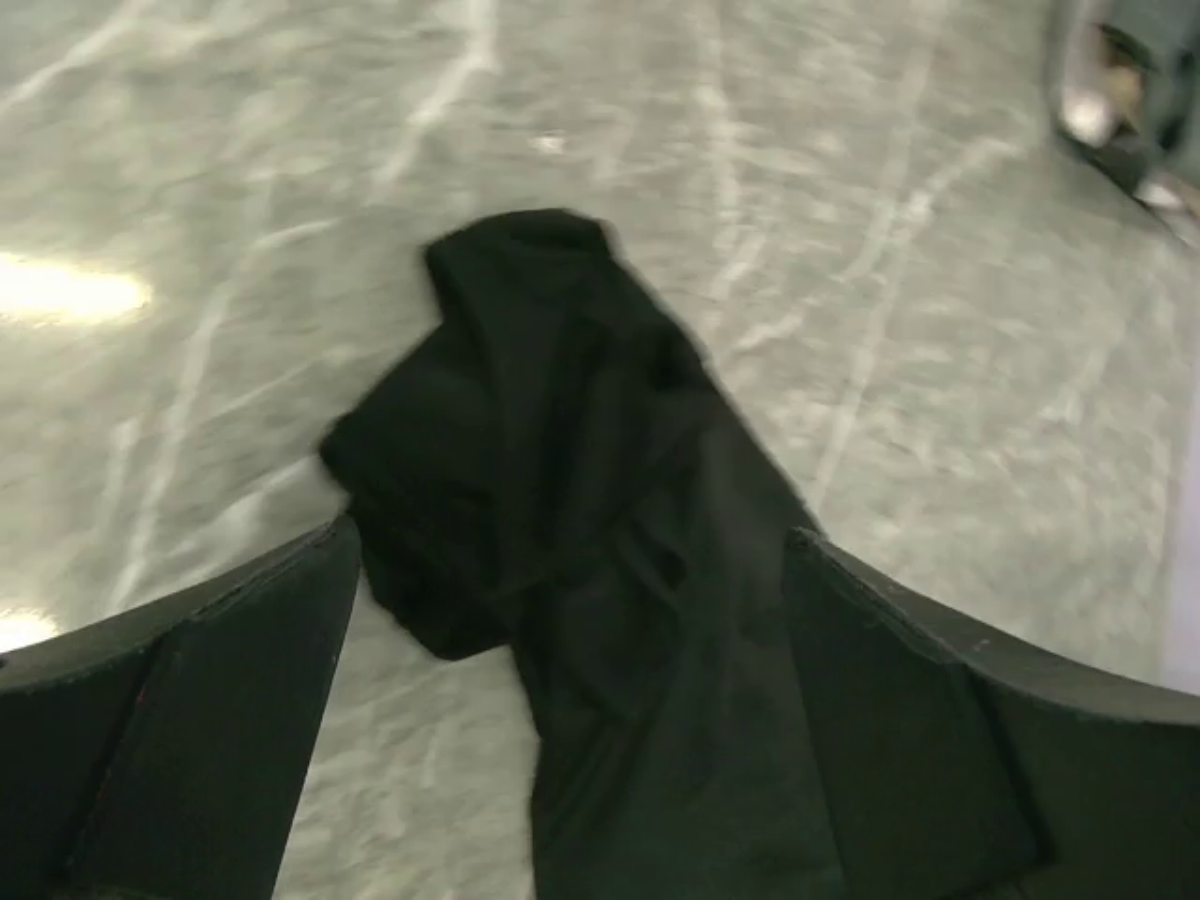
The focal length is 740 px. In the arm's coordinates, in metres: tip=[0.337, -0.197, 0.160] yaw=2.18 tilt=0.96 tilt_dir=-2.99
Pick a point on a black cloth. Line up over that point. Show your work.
Black cloth: at (764, 726)
Spot straight below the gripper: (398, 489)
Gap right in the image: about 0.189 m
Gap up in the image: about -0.131 m
Image right, in the arm's axes = (cos(yaw), sin(yaw)) = (cos(2.18), sin(2.18)) = (-0.572, 0.820)
Image up, in the arm's axes = (-sin(yaw), cos(yaw)) = (-0.820, -0.572)
Move = gap right * image right + gap up * image up = 0.189 * (-0.572, 0.820) + (-0.131) * (-0.820, -0.572) = (-0.001, 0.230) m
New position = tip + move = (0.337, -0.197) + (-0.001, 0.230) = (0.336, 0.033) m
Distance to move = sqrt((-0.001)^2 + 0.230^2) = 0.230 m
Lined up to begin with (within 0.02 m)? 0.230 >= 0.02, so no
